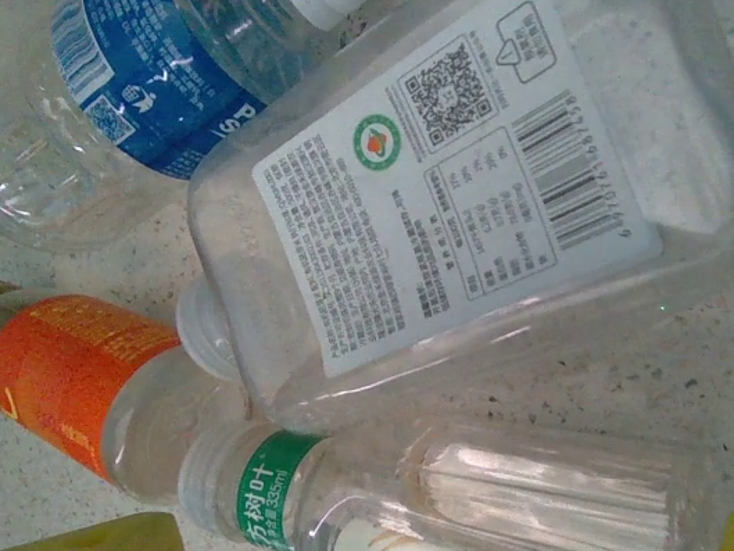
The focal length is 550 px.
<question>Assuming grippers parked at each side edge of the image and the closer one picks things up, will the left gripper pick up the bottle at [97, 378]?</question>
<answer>yes</answer>
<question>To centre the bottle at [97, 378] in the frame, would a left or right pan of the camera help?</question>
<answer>left</answer>
